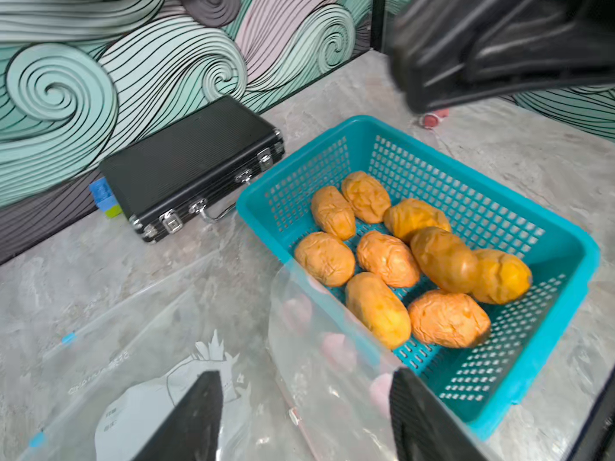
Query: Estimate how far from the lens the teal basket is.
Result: 27.3 centimetres
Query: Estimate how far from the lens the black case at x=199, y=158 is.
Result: 52.7 centimetres
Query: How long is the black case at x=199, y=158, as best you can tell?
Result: 29.4 centimetres
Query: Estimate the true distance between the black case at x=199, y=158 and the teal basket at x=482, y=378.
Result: 49.9 centimetres
